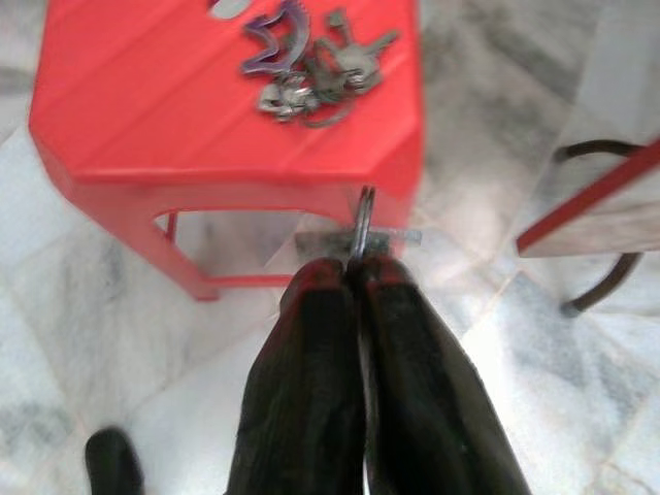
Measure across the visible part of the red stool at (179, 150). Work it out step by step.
Actual size: about 24.3 cm
Edges: (39, 150), (421, 150)
Apparent size = 421 - 39 = 382 px
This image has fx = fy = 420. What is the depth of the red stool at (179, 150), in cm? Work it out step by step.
Depth = focal length * actual size / apparent size = 420 * 24.3 / 382 = 26.7 cm
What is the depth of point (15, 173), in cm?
74.4
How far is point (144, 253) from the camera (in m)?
0.411
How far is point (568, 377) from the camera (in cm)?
65.2
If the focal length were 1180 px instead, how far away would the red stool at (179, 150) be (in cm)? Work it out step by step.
Depth = focal length * actual size / apparent size = 1180 * 24.3 / 382 = 75.1 cm
